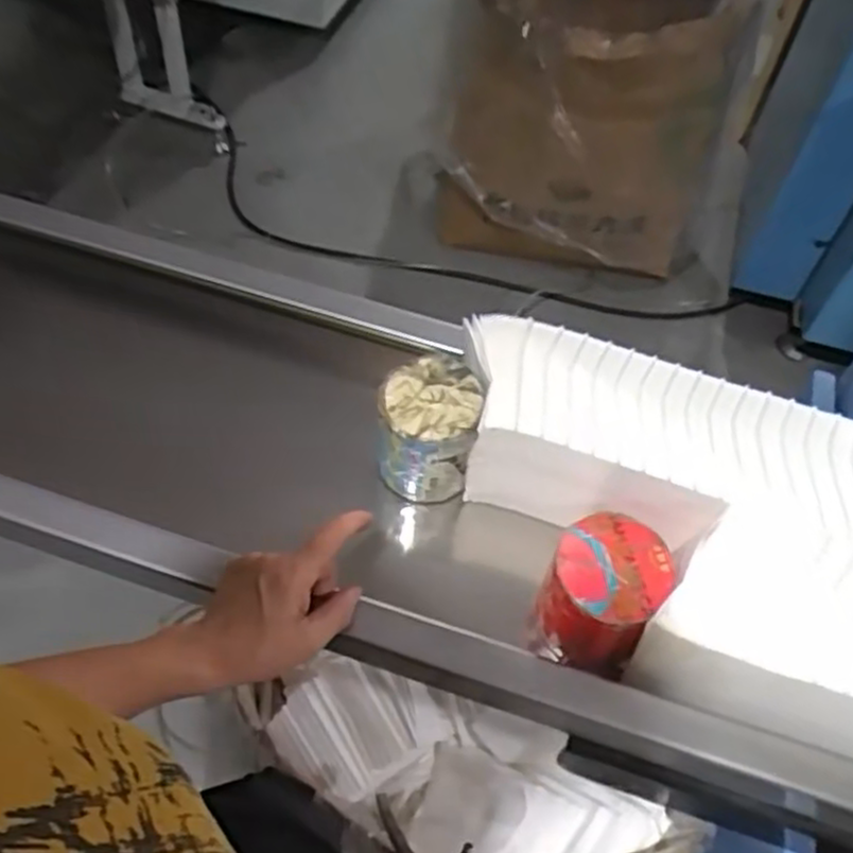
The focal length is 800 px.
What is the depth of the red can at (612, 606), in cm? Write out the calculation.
Endpoints: (633, 519), (576, 668)
Real span: about 12.0 cm
Span in pixels = sqrt((633 - 576)^2 + (668 - 519)^2) = 160 px
Depth = focal length * real span / span in pixels = 800 * 12.0 / 160 = 60.0 cm
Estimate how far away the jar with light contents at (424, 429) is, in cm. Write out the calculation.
Endpoints: (428, 354), (428, 504)
Real span: about 12.4 cm
Span in pixels = 504 - 354 = 150 px
Depth = focal length * real span / span in pixels = 800 * 12.4 / 150 = 66.1 cm
